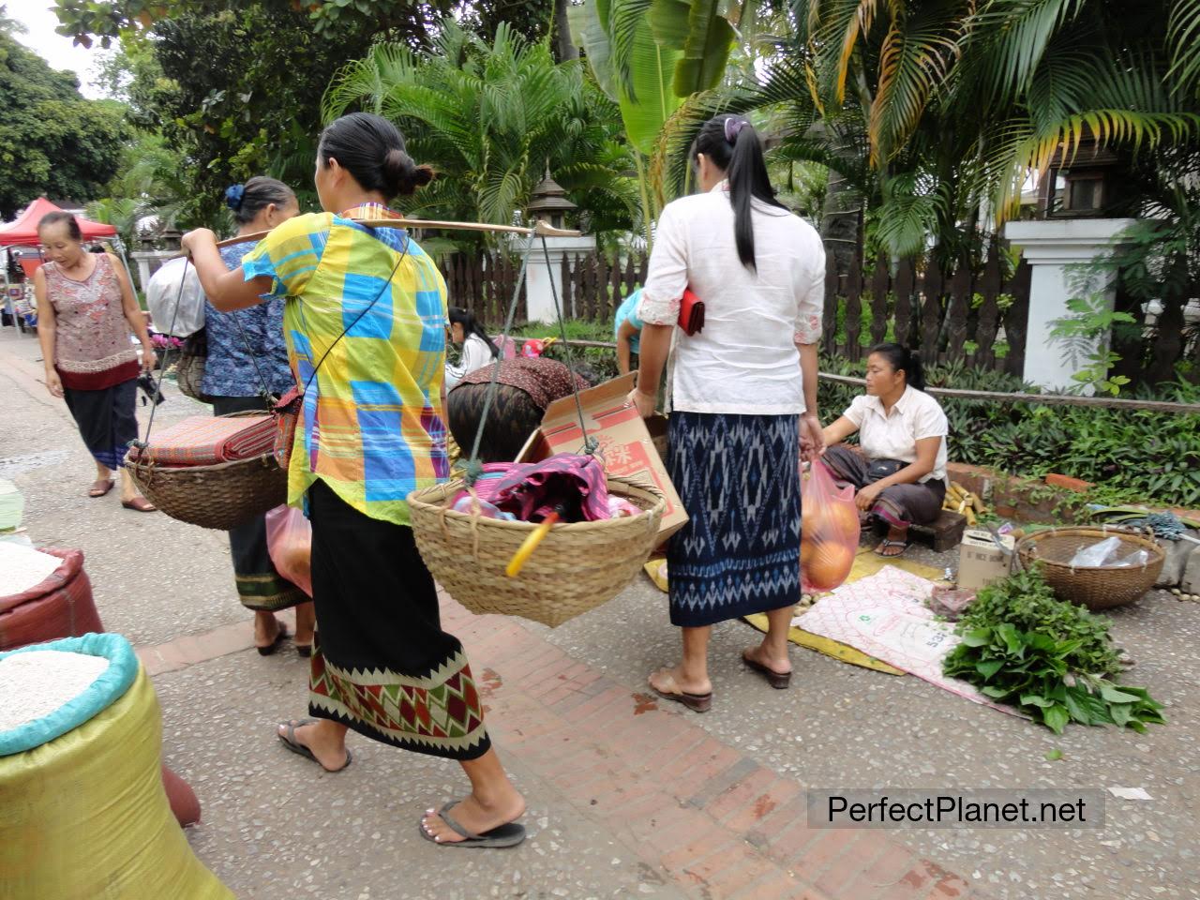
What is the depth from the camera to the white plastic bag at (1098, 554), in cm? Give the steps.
Opposite edges: (1069, 564), (1121, 543)
Actual span across the view ≈ 23.3 cm
Span in the image = √((1121 − 1069)² + (564 − 543)²) = 56 px
Focal length ≈ 870 px
Distance = focal length × actual span ÷ span in the image = 870 × 23.3 ÷ 56 = 362.0 cm
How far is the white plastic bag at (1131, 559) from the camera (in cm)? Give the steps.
Opposite edges: (1108, 564), (1148, 560)
Actual span across the view ≈ 16.5 cm
Span in the image = √((1148 − 1108)² + (564 − 560)²) = 40 px
Distance = focal length × actual span ÷ span in the image = 870 × 16.5 ÷ 40 = 358.9 cm
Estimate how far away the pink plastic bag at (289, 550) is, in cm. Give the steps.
Opposite edges: (294, 507), (295, 585)
Actual span across the view ≈ 27.7 cm
Span in the image = √((295 − 294)² + (585 − 507)²) = 78 px
Distance = focal length × actual span ÷ span in the image = 870 × 27.7 ÷ 78 = 309.0 cm
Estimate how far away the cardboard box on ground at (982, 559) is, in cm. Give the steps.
Opposite edges: (977, 529), (977, 591)
Actual span across the view ≈ 26.4 cm
Span in the image = 591 − 529 = 62 px
Distance = focal length × actual span ÷ span in the image = 870 × 26.4 ÷ 62 = 370.5 cm
